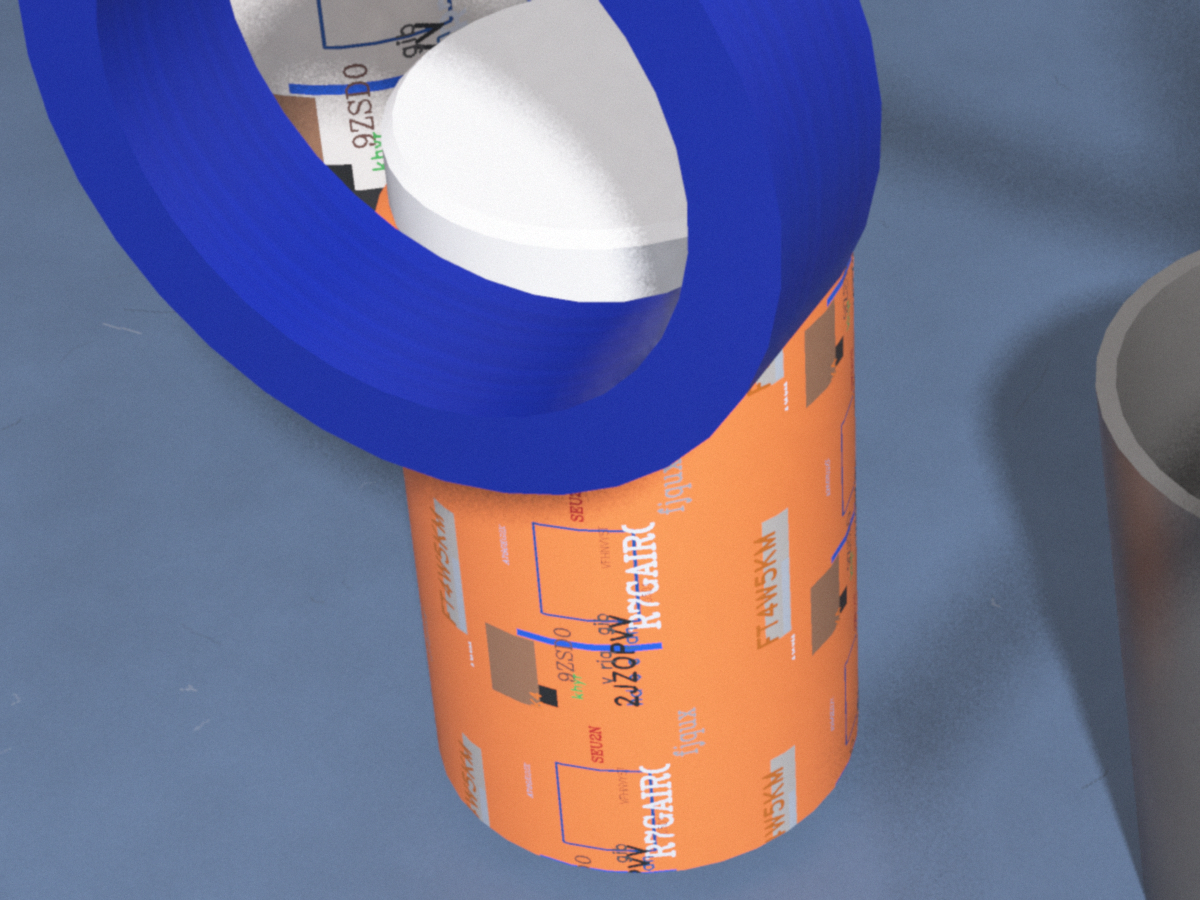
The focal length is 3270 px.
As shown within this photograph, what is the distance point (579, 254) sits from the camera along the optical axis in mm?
477

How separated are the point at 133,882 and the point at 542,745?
0.267 ft

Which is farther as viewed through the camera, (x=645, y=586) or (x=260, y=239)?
(x=645, y=586)

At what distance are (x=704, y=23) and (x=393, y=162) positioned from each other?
0.572 feet

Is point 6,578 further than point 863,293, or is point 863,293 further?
point 863,293

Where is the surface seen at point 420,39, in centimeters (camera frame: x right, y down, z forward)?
(-3.5, -8.0, 63.9)

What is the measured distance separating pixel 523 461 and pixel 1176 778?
17.2cm

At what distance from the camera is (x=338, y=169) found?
654 mm

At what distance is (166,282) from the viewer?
1.287ft

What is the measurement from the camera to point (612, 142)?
19.43 inches

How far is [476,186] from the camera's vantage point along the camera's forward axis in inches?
19.16

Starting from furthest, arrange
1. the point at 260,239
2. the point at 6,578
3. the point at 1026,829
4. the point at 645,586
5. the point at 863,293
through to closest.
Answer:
the point at 863,293 > the point at 6,578 > the point at 1026,829 > the point at 645,586 > the point at 260,239

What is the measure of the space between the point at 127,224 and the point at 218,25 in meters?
0.03

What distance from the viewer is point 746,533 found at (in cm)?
51.4

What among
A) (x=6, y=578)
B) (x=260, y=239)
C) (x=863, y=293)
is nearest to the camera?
(x=260, y=239)

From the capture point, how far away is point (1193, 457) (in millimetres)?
528

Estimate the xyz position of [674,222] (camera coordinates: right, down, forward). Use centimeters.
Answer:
(1.1, -3.3, 47.7)

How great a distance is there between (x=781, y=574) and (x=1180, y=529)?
0.08 metres

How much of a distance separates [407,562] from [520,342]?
0.25 metres

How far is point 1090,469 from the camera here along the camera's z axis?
640 mm

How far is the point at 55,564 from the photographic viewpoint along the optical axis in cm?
63.6

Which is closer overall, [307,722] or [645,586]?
[645,586]

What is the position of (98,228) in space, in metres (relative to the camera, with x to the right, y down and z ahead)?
(-0.111, -0.049, 0.722)
